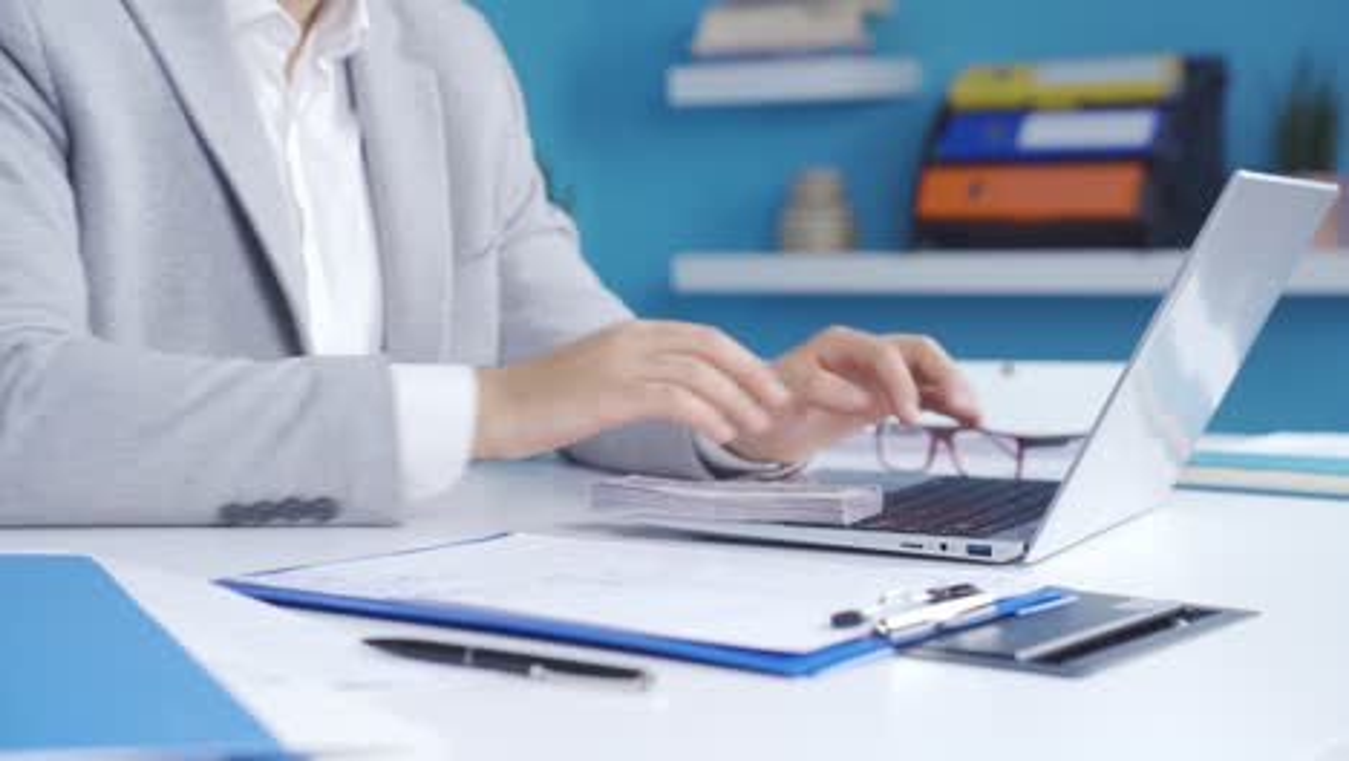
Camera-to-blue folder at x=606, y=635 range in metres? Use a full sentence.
The estimated depth of the blue folder at x=606, y=635 from the camera is 1.08 meters.
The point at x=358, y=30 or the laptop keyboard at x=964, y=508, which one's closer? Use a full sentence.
Weighing the laptop keyboard at x=964, y=508 against the point at x=358, y=30 for camera distance, the nearer is the laptop keyboard at x=964, y=508.
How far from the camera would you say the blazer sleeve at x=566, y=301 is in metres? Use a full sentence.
The blazer sleeve at x=566, y=301 sits 1.81 meters from the camera.
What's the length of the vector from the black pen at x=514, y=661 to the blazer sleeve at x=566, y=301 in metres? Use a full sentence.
The distance from the black pen at x=514, y=661 to the blazer sleeve at x=566, y=301 is 0.78 meters.
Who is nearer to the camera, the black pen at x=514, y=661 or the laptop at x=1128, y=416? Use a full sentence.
The nearer to the camera, of the black pen at x=514, y=661 and the laptop at x=1128, y=416, is the black pen.
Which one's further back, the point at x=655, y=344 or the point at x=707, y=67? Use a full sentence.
Of the point at x=655, y=344 and the point at x=707, y=67, the camera is farther from the point at x=707, y=67.
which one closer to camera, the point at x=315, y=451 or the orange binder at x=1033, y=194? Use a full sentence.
Between the point at x=315, y=451 and the orange binder at x=1033, y=194, the lens is nearest to the point at x=315, y=451.
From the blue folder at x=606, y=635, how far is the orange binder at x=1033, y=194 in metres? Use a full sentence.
Measured in 3D, the distance from the blue folder at x=606, y=635 to the orange binder at x=1033, y=194 is 1.91 meters.
